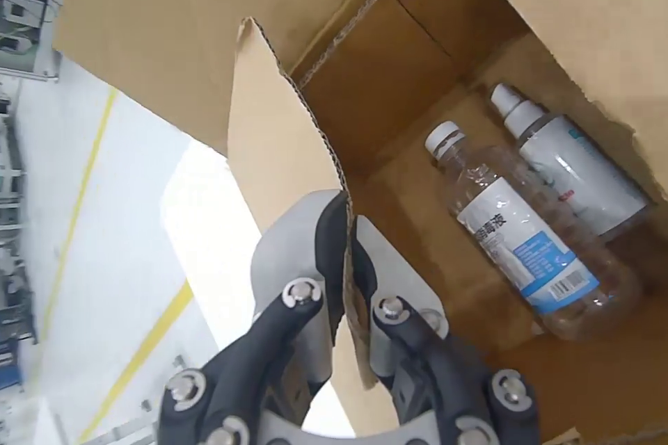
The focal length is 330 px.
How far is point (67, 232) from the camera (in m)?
2.827
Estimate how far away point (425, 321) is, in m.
0.085
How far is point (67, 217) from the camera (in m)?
2.805
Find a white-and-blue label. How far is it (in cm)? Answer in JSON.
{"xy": [495, 218], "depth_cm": 24.0}
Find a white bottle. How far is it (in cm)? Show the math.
Position in the image: (563, 155)
Opposite edges: (494, 88), (631, 225)
Apparent size = sqrt((631 - 494)^2 + (225 - 88)^2) = 194 px
Actual size: about 14.3 cm
Depth = focal length * actual size / apparent size = 330 * 14.3 / 194 = 24.3 cm
